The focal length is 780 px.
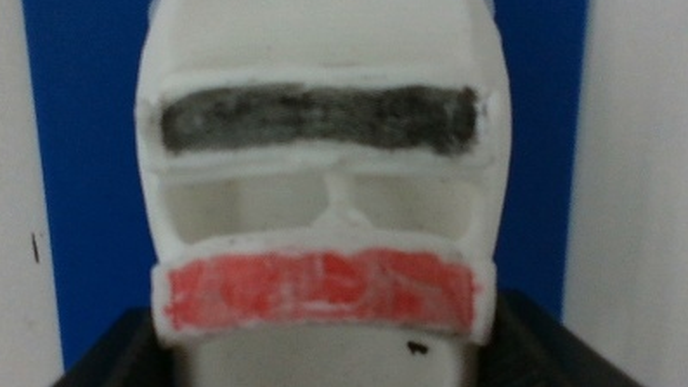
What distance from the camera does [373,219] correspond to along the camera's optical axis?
0.099 meters

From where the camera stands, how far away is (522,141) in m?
0.140

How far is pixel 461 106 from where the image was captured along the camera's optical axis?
3.85 inches

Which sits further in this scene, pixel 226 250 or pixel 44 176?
pixel 44 176

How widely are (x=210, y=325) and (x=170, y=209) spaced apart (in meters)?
0.016

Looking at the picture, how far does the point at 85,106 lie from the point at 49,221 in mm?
22

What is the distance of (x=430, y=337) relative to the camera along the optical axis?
97 millimetres

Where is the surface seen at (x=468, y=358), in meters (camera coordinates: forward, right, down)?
(0.102, 0.016, 0.021)

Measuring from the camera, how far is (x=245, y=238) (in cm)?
9.5

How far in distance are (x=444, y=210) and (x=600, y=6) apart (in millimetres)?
52

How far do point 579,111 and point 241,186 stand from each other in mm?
66

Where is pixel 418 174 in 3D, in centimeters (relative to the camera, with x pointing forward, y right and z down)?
(9.8, 0.9, -0.2)

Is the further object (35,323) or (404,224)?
(35,323)

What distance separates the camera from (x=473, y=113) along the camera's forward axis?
98 mm

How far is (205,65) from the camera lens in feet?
0.318

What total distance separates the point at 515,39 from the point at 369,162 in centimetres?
5.1

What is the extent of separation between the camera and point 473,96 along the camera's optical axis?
9.8 cm

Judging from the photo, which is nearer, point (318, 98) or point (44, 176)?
point (318, 98)

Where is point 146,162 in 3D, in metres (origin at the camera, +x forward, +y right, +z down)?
(0.099, -0.025, -0.004)

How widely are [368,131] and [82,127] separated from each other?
0.062m

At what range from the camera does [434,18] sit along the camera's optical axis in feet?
0.324
